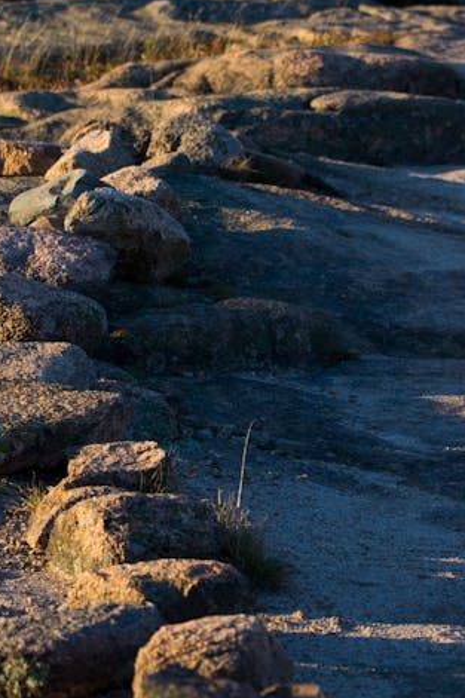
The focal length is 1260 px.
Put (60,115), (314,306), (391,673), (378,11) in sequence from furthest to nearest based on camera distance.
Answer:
1. (378,11)
2. (60,115)
3. (314,306)
4. (391,673)

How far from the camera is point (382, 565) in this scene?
16.0 ft

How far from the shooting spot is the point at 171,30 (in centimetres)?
2169

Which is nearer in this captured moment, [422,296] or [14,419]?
[14,419]

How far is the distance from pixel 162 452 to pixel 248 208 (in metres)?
5.09

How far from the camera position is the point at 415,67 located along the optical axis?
17.2 m

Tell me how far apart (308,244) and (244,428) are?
309cm

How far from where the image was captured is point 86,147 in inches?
410

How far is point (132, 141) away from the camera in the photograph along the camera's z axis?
12600 mm

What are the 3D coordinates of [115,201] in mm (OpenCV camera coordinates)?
(-736, -926, 7834)

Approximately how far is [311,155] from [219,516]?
10.0m

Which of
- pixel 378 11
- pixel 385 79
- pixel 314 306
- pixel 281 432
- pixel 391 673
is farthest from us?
pixel 378 11

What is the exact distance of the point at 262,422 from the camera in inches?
258

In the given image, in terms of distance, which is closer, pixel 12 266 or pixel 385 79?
pixel 12 266

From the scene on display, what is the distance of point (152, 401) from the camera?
614cm

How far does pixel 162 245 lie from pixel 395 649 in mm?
4410

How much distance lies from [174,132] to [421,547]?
7032mm

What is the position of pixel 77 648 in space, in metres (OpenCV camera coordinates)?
(-0.41, 0.78, 3.33)

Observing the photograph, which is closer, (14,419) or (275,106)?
(14,419)

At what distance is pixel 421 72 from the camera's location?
17.3m

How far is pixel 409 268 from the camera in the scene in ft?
30.8

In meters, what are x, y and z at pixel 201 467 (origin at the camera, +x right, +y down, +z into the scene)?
(-0.14, 0.54, 5.78)

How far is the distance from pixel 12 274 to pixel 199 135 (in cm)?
481
